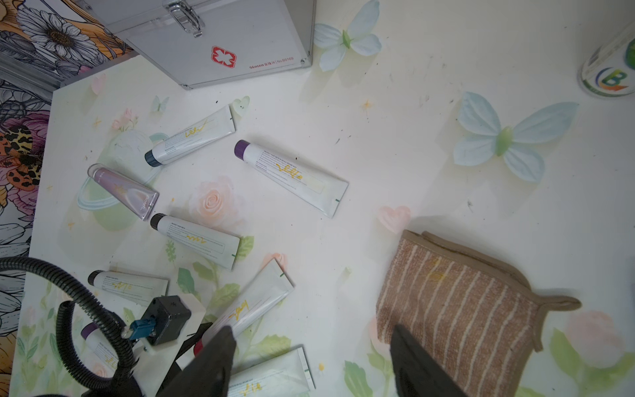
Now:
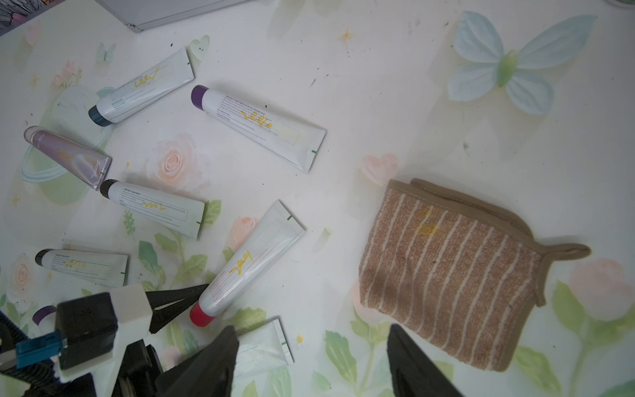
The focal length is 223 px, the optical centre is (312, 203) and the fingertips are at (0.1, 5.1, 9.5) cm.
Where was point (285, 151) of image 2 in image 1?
[313, 199]
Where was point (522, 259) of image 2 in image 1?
[521, 308]
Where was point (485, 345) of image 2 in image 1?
[490, 384]
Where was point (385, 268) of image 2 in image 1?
[399, 307]
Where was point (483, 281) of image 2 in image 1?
[486, 325]
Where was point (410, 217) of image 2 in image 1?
[422, 265]
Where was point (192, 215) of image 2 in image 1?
[228, 249]
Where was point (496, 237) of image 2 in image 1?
[497, 287]
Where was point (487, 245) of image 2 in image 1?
[489, 294]
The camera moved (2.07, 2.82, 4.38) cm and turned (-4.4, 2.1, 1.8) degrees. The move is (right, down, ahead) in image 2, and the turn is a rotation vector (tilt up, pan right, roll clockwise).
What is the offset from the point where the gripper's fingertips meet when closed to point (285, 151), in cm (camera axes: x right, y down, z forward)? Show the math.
In image 1: (313, 199)
Lens distortion: small, but non-square pixels can throw off triangulation
Estimated depth ~ 26.7 cm
Right of the camera ~ -3.3 cm
Down from the camera ~ -5.9 cm
From the fingertips = (right, down, depth) - fingertips = (-3.3, -5.9, 26.7) - (0.1, 5.1, 9.5) = (-3.4, -11.0, 17.2) cm
Is that point where the fingertips would close? no
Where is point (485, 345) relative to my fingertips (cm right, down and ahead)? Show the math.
In image 1: (490, 384)
Lens distortion: small
Without the rotation = (490, 384) rotated by (4.4, -2.1, -1.8) degrees = (473, 348)
Parallax in x = 473 - 485 = -12 px
Pixels from centre = 473 - 312 = 161 px
Depth = (focal length * move right - pixels from centre * move ahead) / parallax = (223 * 2.07 - 161 * 4.38) / (-12) = (461.61 - 705.18) / (-12) = -243.57 / (-12) = 20.3 cm
Right of the camera ~ 15.8 cm
Down from the camera ~ 12.1 cm
From the fingertips = (right, down, depth) - fingertips = (15.8, 12.1, 20.3) - (0.1, 5.1, 9.5) = (15.7, 7.0, 10.8) cm
Is that point where the fingertips would close? no
